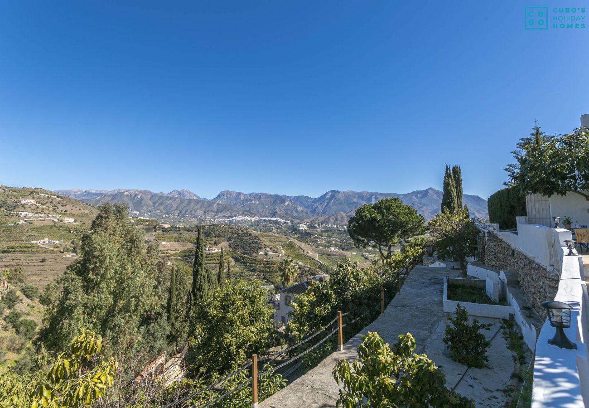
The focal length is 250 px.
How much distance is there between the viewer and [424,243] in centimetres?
1598

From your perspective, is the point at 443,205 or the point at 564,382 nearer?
the point at 564,382

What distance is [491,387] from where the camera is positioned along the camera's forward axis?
399 centimetres

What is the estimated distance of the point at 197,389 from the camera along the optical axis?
456 cm

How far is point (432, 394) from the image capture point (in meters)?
1.84

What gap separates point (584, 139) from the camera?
6641mm

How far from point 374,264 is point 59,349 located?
52.8ft

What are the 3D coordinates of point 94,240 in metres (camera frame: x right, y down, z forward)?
(-10.52, 1.89, 13.35)

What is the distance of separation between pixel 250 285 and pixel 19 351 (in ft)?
74.0

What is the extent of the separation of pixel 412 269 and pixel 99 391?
13158mm

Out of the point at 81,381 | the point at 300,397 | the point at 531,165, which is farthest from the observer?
the point at 531,165

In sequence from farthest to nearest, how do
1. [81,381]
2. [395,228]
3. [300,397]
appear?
[395,228], [300,397], [81,381]

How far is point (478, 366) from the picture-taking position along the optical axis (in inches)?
178

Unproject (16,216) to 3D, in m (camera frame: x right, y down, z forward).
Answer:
(-61.16, 2.64, 55.78)

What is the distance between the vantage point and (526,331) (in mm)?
5188

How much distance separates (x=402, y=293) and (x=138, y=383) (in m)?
8.20

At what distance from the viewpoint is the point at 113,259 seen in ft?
44.6

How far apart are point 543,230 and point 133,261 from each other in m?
21.4

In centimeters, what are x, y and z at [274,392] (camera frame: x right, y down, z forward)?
(-39, 373, 503)

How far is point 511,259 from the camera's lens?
866 centimetres

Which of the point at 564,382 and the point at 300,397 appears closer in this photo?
the point at 564,382

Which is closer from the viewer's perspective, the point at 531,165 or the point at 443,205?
the point at 531,165

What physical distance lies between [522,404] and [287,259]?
30414 mm
